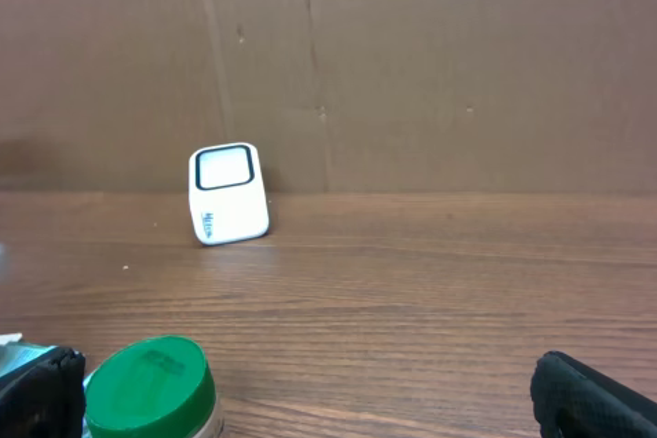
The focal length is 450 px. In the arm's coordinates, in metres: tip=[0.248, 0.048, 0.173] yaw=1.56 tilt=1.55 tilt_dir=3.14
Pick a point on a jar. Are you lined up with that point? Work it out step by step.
Jar: at (153, 411)
Where the gripper would land if it went straight down: below the picture
Gap right in the picture: about -0.094 m
Gap up in the picture: about 0.083 m
Picture right, in the arm's axes = (cos(yaw), sin(yaw)) = (cos(1.56), sin(1.56)) = (0.011, 1.000)
Picture up, in the arm's axes = (-sin(yaw), cos(yaw)) = (-1.000, 0.011)
Move = gap right * picture right + gap up * picture up = -0.094 * (0.011, 1.000) + 0.083 * (-1.000, 0.011) = (-0.084, -0.093) m
Target = tip + move = (0.248, 0.048) + (-0.084, -0.093) = (0.164, -0.045) m
Length of the move = sqrt((-0.084)^2 + (-0.093)^2) = 0.125 m
Lined up (within 0.02 m)? 0.125 >= 0.02, so no
